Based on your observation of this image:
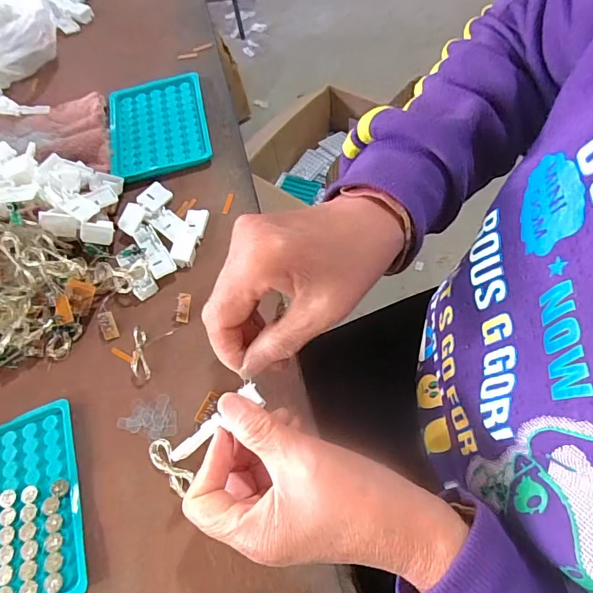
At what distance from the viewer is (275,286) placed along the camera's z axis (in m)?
0.21

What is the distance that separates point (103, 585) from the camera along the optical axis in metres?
0.25

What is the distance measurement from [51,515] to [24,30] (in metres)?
0.47

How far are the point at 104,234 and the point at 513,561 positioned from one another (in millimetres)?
363

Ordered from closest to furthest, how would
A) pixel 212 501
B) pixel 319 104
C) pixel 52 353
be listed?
pixel 212 501 < pixel 52 353 < pixel 319 104

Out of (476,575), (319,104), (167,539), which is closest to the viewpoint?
(476,575)

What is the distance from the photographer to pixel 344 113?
54.65 inches

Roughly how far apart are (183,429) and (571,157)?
270mm

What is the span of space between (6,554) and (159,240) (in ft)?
0.81

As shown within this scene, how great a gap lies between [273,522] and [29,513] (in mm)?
194

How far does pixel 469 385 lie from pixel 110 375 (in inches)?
10.02

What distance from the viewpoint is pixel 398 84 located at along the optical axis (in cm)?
174.8

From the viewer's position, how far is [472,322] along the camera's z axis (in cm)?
24.9

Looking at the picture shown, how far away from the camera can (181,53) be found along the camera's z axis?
1.681 feet

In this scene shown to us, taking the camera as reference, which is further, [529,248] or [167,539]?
[167,539]

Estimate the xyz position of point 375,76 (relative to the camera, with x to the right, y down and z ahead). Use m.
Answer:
(0.298, -0.820, 1.718)

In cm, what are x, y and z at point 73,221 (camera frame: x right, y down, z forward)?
(-18.4, -6.0, 36.4)

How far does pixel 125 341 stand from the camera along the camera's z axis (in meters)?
0.34

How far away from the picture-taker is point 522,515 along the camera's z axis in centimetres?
19.7

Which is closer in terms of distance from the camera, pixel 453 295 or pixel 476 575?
pixel 476 575

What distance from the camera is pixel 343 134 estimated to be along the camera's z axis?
1390mm

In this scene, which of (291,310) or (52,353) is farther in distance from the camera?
(52,353)

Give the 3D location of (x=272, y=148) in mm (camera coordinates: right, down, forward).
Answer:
(-69, -414, 1282)
